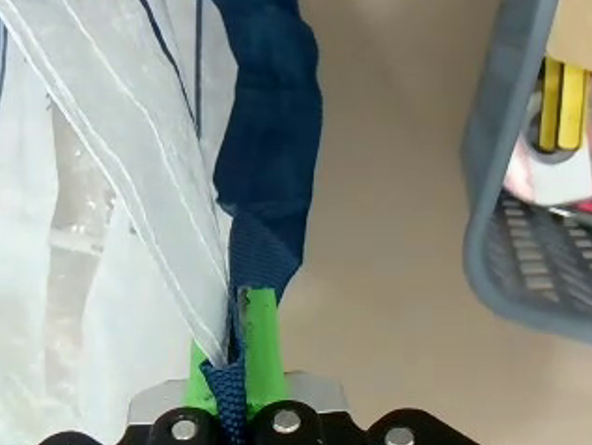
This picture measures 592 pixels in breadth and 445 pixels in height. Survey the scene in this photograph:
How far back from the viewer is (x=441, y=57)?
319 mm

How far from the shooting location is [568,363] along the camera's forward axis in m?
0.35

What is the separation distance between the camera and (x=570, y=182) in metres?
0.30

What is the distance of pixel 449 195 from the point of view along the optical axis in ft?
1.10

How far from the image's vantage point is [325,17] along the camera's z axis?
0.32 metres

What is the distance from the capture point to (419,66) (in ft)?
1.05

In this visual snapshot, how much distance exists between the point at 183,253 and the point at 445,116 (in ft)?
0.77

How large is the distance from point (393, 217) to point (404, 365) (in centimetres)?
8.4

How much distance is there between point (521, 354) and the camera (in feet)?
1.16

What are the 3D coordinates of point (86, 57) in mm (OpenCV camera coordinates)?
(-35, -28, 109)

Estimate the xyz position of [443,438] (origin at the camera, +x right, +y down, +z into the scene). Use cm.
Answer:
(2.4, 3.4, 10.2)

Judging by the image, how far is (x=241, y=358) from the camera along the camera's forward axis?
12.6 centimetres

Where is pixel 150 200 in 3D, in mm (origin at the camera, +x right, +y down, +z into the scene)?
(-25, -4, 116)

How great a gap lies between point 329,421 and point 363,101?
0.781ft

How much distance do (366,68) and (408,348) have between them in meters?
0.15

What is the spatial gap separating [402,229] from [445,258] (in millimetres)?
28

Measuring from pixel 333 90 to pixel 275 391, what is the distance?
0.772 feet

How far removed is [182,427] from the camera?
104 mm
